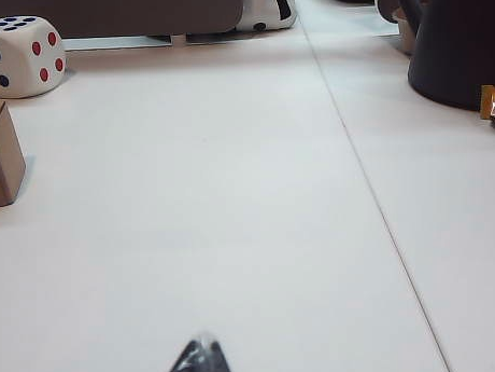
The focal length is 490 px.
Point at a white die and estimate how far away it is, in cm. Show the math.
Position in the image: (17, 51)
Edge pixels: (17, 16), (17, 97)
Apparent size = 97 − 16 = 81 px
Physical size ≈ 10.0 cm
Distance from the camera = focal length × physical size ÷ apparent size = 490 × 10.0 ÷ 81 = 60.5 cm
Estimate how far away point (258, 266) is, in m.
0.325
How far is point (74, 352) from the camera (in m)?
0.272
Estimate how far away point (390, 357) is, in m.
0.261
